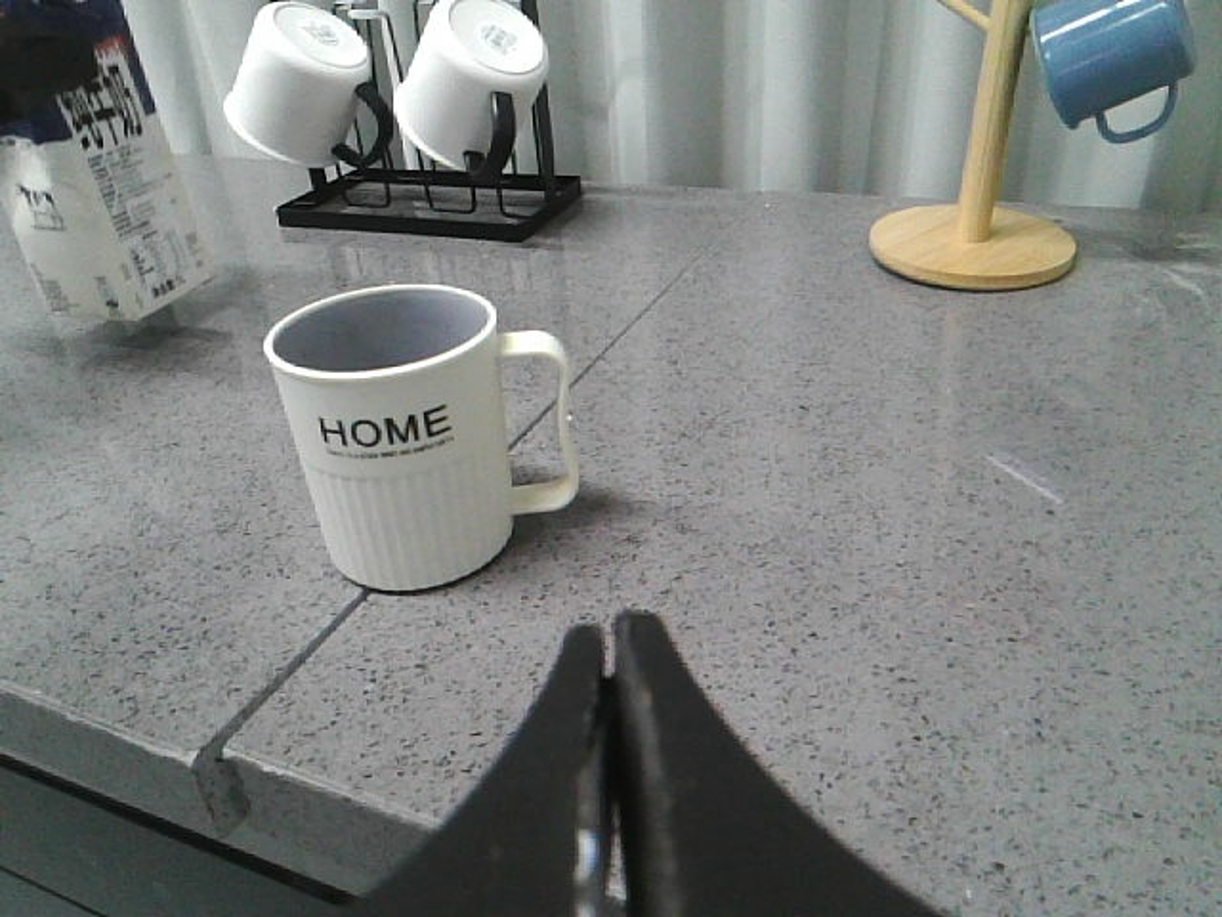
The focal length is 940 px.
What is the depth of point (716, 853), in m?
0.07
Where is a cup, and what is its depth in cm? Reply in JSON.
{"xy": [388, 373], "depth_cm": 31.2}
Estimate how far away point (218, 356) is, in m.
0.56
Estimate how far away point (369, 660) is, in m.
0.33
